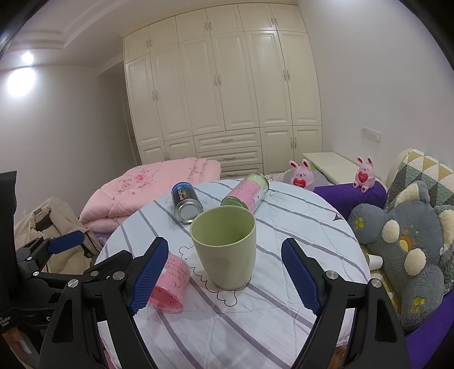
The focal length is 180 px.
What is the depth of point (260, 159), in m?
2.069
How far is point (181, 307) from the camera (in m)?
0.187
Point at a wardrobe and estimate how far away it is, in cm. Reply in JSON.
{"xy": [221, 83], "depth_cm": 171.0}
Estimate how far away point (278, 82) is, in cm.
163.5
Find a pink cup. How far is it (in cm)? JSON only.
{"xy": [172, 273], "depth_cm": 20.0}
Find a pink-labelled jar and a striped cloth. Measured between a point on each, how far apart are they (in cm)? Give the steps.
Pink-labelled jar: pixel (249, 192), depth ≈ 36.5 cm
Striped cloth: pixel (260, 324), depth ≈ 16.4 cm
Offset across the image ≈ 16.0 cm
Depth offset = 36.5 - 16.4 = 20.1 cm
Straight-line distance = √(offset across the image² + depth offset²) = √(16.0² + 20.1²) = 25.7 cm
